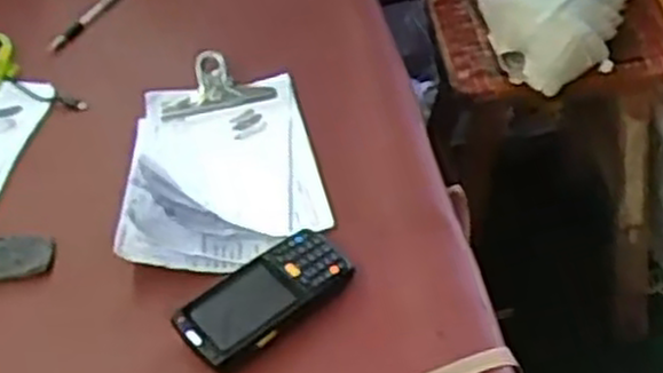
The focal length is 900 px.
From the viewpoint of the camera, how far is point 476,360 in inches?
26.63

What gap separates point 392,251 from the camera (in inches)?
29.85

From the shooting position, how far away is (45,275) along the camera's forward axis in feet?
2.54

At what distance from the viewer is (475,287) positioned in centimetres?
73.7

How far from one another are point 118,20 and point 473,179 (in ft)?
2.70

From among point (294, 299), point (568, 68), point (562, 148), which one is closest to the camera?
point (294, 299)

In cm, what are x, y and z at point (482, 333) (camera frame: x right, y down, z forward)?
(11.9, 11.6, 71.0)

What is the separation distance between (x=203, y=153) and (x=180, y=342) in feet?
0.74

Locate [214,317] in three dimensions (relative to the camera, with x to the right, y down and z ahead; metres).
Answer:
(-0.091, 0.102, 0.697)

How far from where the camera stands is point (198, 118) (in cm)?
90.9

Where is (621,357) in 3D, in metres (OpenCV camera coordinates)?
(0.447, 0.264, 1.404)

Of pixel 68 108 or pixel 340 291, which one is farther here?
pixel 68 108

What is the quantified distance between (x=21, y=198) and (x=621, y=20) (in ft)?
2.56

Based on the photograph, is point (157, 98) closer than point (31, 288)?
No

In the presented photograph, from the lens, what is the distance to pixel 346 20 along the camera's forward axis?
1.20 metres

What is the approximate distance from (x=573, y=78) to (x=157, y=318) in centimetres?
65.7

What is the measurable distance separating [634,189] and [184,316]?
0.83 meters

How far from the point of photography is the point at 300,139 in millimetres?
846

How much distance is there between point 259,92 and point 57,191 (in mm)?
225

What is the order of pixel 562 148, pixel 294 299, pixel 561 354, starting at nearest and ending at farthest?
pixel 294 299 → pixel 561 354 → pixel 562 148

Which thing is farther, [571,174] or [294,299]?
[571,174]

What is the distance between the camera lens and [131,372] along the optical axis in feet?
2.29

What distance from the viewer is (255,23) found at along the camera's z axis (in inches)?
45.11
